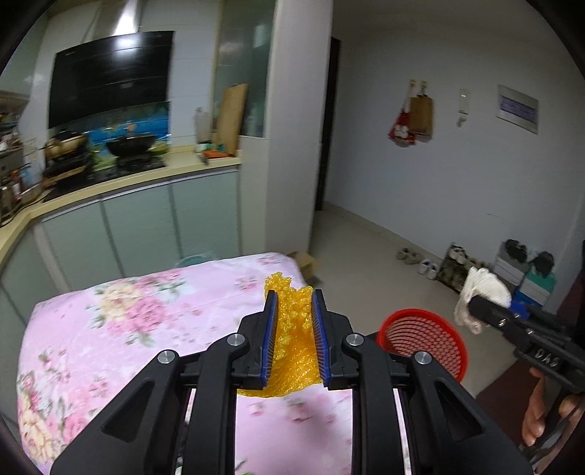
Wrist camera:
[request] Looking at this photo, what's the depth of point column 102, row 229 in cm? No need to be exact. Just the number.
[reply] 80
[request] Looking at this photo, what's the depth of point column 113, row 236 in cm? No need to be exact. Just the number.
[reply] 85
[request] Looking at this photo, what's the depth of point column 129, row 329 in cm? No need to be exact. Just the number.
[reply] 29
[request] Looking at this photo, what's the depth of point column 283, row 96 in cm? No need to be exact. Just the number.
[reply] 83
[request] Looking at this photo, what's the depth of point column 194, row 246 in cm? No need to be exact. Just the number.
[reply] 120
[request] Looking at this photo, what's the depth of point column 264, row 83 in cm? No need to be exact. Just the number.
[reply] 81
